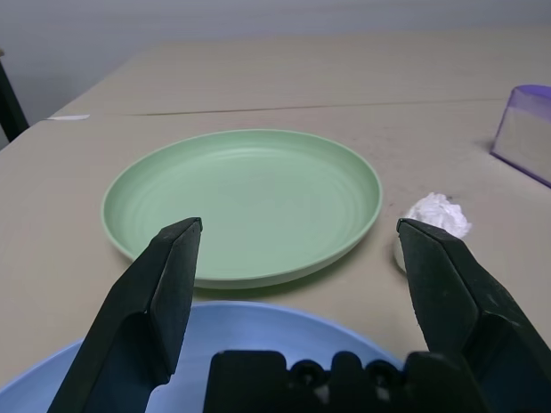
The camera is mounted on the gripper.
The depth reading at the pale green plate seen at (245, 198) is 11 in.
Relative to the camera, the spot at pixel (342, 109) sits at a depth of 18 in.
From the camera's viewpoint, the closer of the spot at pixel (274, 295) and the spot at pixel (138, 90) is the spot at pixel (274, 295).
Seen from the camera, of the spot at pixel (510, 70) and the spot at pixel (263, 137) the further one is the spot at pixel (510, 70).
